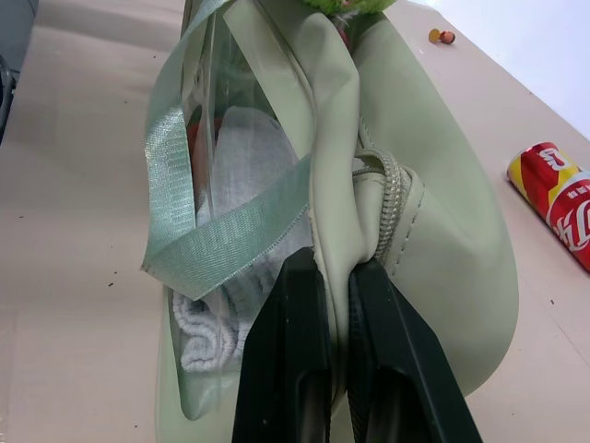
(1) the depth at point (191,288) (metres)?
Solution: 0.126
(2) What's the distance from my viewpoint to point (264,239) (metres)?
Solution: 0.109
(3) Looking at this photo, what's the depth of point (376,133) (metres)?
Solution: 0.120
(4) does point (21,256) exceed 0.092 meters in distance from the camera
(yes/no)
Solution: Yes.
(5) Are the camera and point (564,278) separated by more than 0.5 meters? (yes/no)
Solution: No.
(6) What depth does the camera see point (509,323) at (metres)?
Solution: 0.095
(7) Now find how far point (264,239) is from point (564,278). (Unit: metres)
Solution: 0.335
